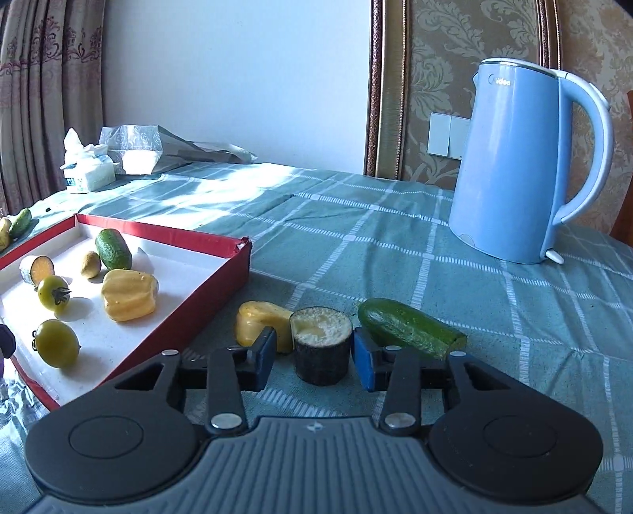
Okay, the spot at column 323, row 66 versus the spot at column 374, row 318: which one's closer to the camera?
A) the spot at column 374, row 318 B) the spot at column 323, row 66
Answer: A
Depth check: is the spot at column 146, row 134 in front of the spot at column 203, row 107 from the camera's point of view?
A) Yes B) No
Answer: A
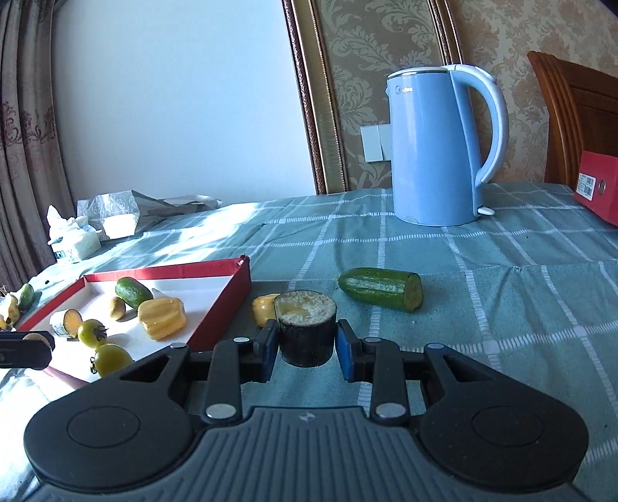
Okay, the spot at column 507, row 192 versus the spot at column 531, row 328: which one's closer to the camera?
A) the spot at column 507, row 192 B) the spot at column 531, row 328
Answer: B
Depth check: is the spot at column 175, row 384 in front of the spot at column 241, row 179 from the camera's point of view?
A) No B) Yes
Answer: B
